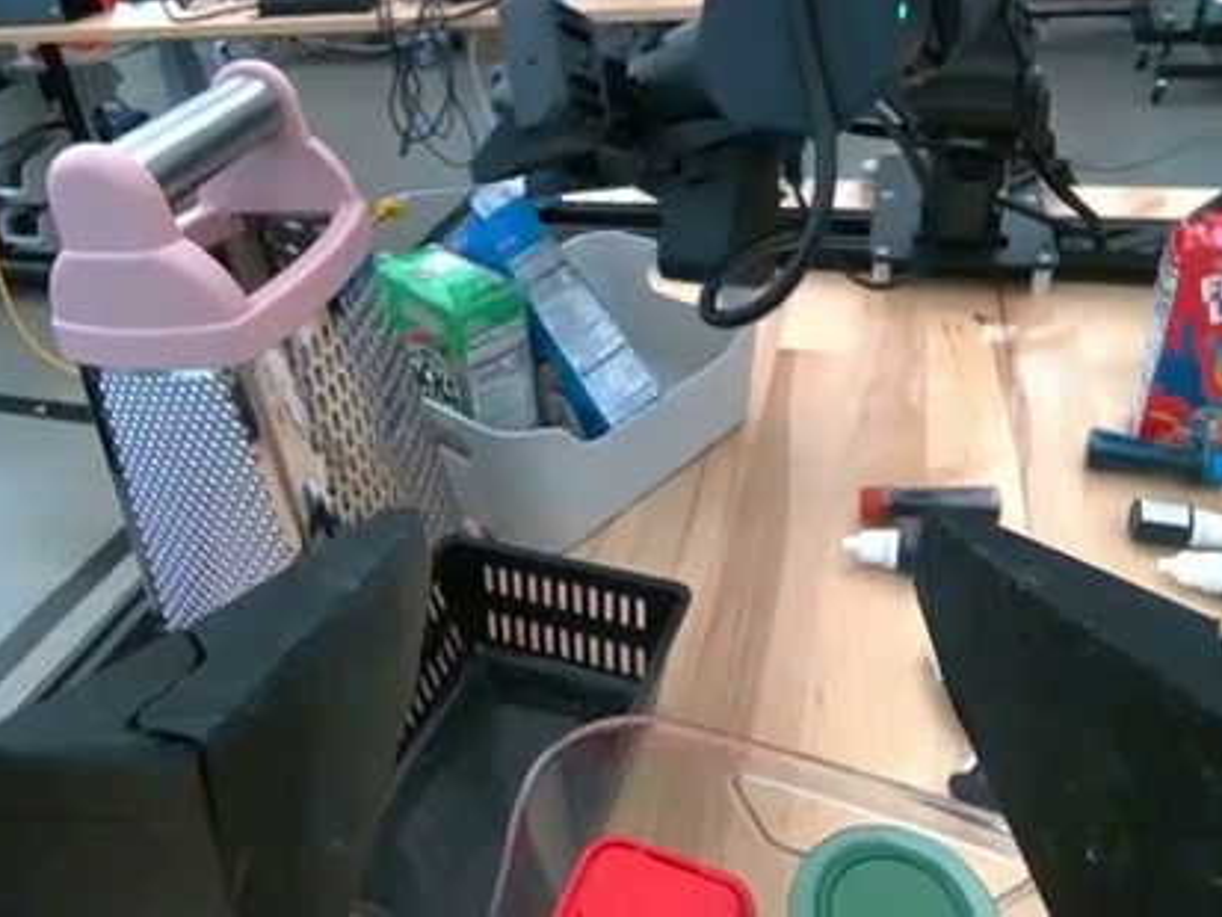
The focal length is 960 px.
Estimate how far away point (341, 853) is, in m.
0.081
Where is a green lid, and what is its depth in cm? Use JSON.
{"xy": [877, 871], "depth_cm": 21.9}
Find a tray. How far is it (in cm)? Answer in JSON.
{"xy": [548, 634], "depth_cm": 40.9}
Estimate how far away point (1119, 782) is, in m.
0.072
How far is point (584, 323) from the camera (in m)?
0.484
